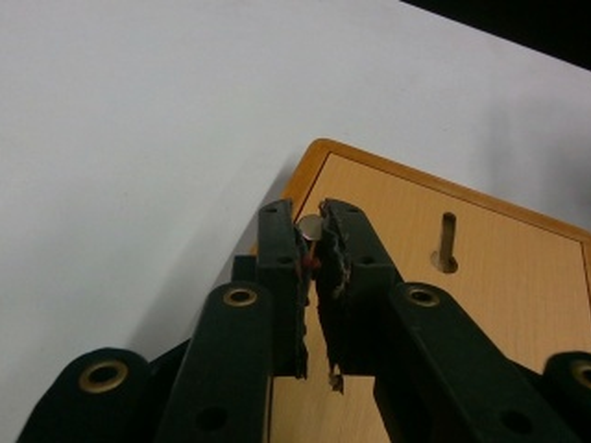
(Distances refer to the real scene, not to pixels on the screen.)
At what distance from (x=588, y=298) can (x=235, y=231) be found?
13.3cm

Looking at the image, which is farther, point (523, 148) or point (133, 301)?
point (523, 148)

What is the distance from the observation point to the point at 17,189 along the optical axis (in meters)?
0.15

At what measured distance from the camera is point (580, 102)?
311 mm

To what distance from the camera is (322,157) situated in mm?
167

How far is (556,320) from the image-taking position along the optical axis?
142 millimetres

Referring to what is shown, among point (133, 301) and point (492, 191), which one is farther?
point (492, 191)

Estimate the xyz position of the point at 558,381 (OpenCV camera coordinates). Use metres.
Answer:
(0.036, 0.022, 0.057)

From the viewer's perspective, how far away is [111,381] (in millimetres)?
55

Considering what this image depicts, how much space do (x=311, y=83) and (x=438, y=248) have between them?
13.2 cm

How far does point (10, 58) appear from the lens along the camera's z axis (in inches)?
7.34

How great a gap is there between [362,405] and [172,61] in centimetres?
19.8

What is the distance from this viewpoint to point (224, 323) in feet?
0.21

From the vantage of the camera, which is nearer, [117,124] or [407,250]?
[407,250]

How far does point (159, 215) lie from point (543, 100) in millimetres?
285

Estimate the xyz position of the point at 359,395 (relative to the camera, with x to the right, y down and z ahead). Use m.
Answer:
(0.015, 0.041, 0.096)

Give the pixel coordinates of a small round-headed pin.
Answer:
(307, 226)

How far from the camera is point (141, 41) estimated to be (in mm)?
221
